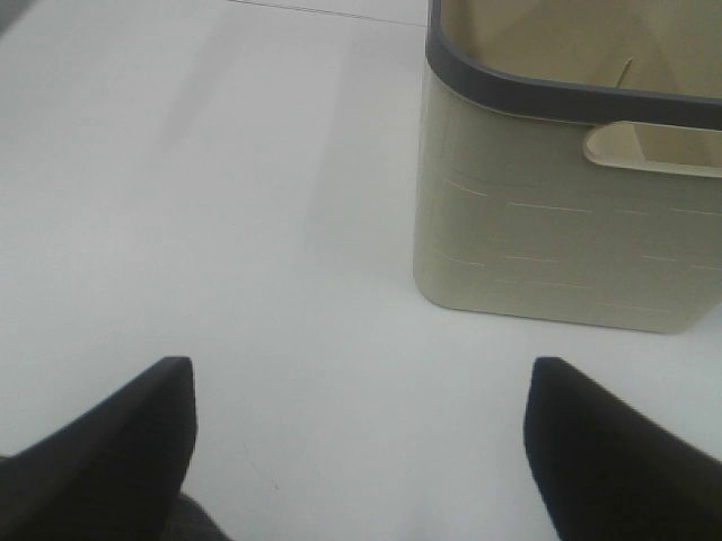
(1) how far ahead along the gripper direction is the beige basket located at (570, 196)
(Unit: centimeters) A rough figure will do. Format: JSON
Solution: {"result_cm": 19}
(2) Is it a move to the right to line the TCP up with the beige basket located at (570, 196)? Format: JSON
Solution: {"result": true}
